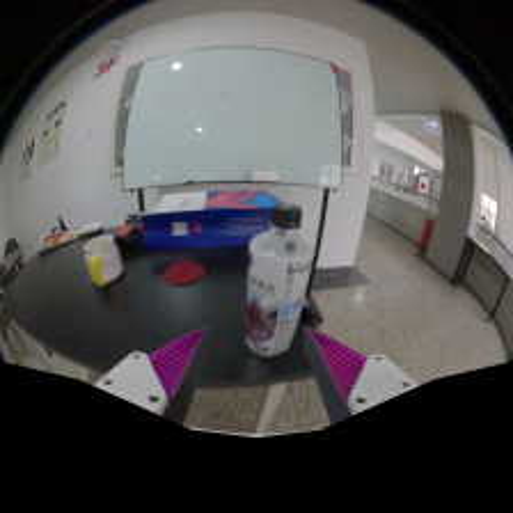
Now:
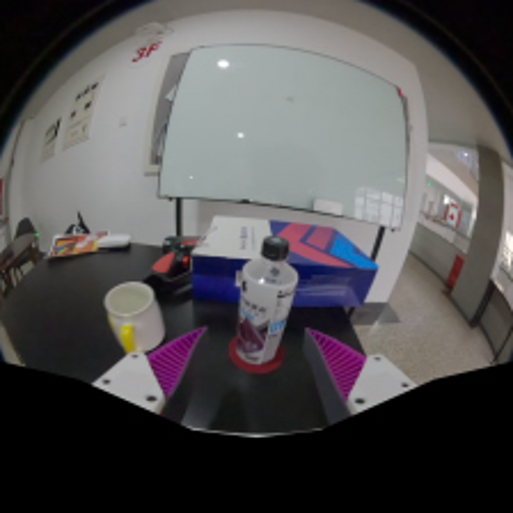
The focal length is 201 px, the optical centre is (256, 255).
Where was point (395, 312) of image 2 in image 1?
[364, 275]
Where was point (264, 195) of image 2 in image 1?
[208, 175]
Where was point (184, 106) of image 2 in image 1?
[138, 112]
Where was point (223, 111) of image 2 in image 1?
[169, 111]
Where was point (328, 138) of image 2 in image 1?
[260, 118]
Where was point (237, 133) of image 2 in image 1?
[181, 128]
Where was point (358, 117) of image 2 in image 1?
[288, 96]
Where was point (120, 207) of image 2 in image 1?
[92, 209]
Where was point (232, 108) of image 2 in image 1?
[176, 108]
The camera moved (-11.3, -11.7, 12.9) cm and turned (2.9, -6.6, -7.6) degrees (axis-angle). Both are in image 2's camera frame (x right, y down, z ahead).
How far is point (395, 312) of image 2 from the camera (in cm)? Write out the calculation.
Match in image 1: (364, 275)
Lens distortion: too large to triangulate
Depth by eye ~ 168.6 cm
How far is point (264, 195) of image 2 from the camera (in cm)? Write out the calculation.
Match in image 1: (208, 175)
Lens distortion: too large to triangulate
Depth by eye ~ 82.7 cm
